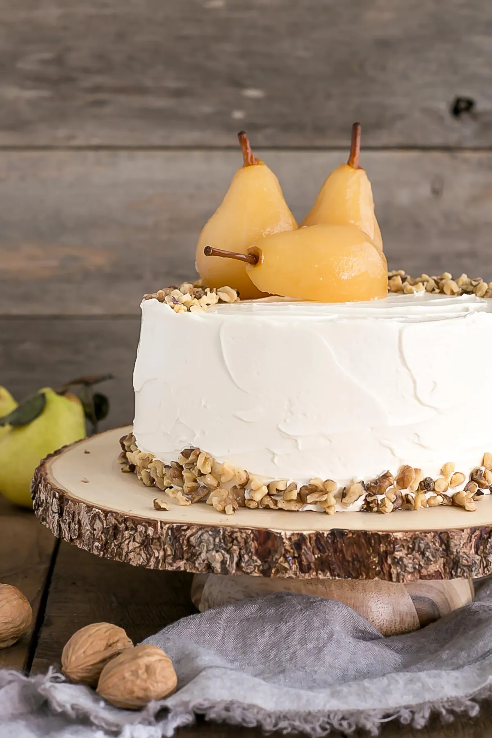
What's the actual width across the pear stem at [231, 255] (centimetres)? Number only.

0.4

The wooden pedestal base at [350, 592] and the pear stem at [231, 255]: which is the larger item?

wooden pedestal base

Next: overall length of the whole walnut in shell at [137, 677]. Use centimetres. Number only.

3.5

Which one's further back, the whole walnut in shell at [137, 677] or the pear stem at [231, 255]?

pear stem

